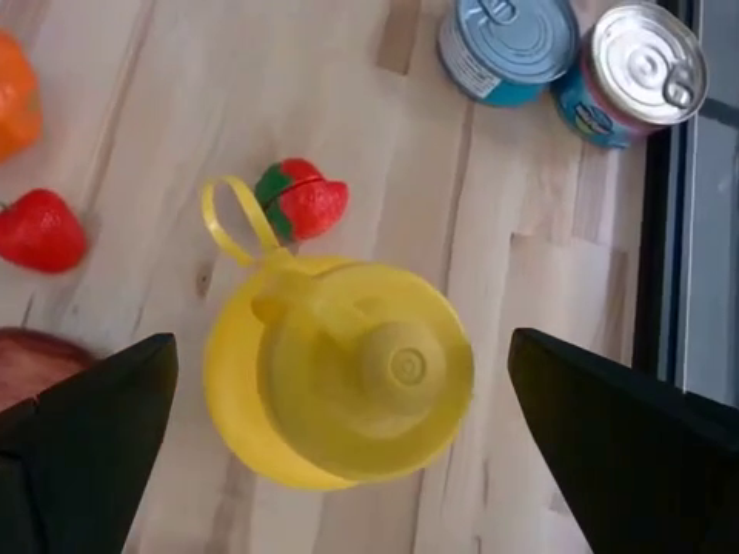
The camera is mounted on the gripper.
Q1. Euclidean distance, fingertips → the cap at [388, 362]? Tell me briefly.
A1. The gap from the gripper tips to the cap at [388, 362] is around 2.0 centimeters.

